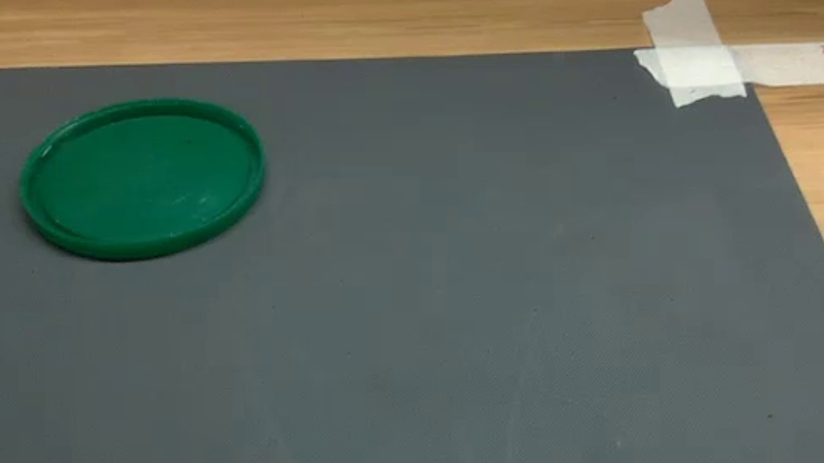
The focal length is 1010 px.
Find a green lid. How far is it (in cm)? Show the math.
Pixel: (139, 181)
Opposite edges: (21, 194), (264, 164)
Size in pixels = sqrt((264 - 21)^2 + (194 - 164)^2) = 245 px
Actual size ≈ 8.7 cm
Depth = focal length * actual size / size in pixels = 1010 * 8.7 / 245 = 35.9 cm
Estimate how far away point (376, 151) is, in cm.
39.3
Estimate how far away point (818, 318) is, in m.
0.330
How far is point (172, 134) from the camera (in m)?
0.396
